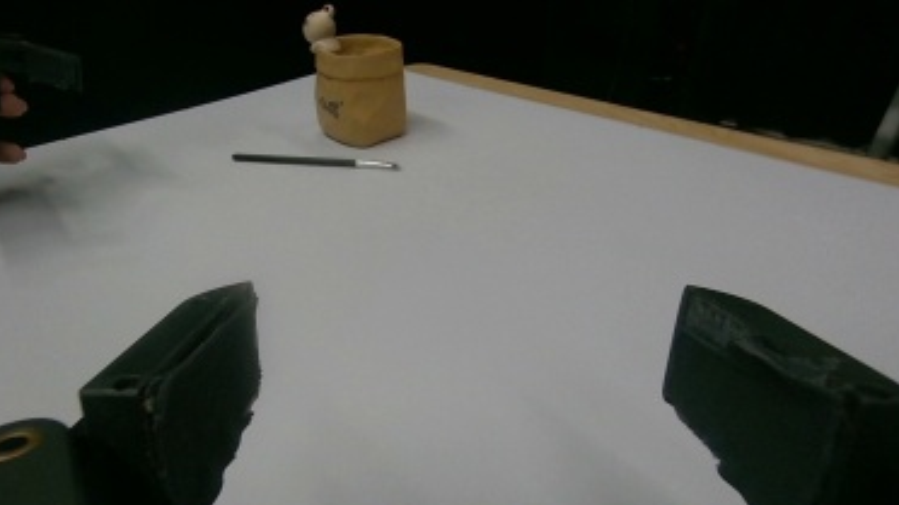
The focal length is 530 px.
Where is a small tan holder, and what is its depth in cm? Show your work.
Position in the image: (358, 78)
Edge pixels: (317, 90), (404, 90)
Size in the image = 404 - 317 = 87 px
Actual size ~ 7.3 cm
Depth = focal length * actual size / size in the image = 530 * 7.3 / 87 = 44.5 cm
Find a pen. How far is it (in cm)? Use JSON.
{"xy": [327, 163], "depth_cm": 42.5}
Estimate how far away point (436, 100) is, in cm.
54.7
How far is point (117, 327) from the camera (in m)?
0.27
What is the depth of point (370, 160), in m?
0.42
